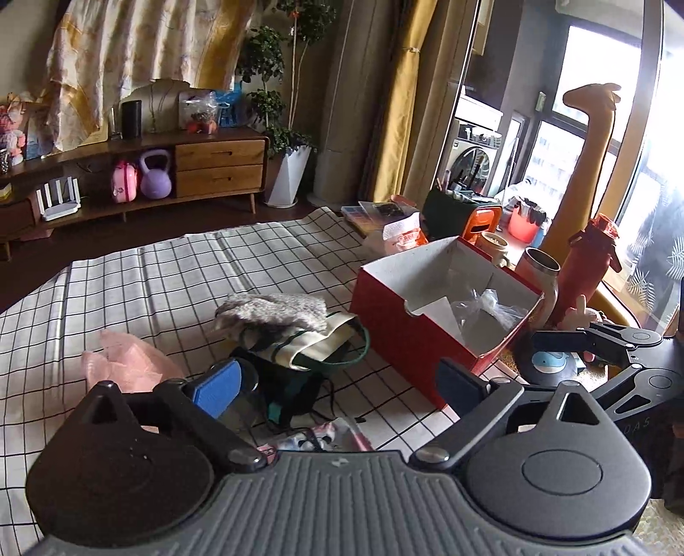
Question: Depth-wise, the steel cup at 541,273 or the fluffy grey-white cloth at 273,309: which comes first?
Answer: The fluffy grey-white cloth.

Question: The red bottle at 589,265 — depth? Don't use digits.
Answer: Fifty centimetres.

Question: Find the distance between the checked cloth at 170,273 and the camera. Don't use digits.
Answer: Fifty centimetres.

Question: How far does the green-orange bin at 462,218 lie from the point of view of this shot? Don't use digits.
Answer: Sixty-eight centimetres.

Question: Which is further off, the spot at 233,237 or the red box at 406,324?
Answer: The spot at 233,237.

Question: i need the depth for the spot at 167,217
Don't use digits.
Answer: One hundred fifty-five centimetres.

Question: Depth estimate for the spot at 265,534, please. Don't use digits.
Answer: Four centimetres.

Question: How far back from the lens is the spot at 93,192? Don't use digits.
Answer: One hundred thirty-five centimetres.

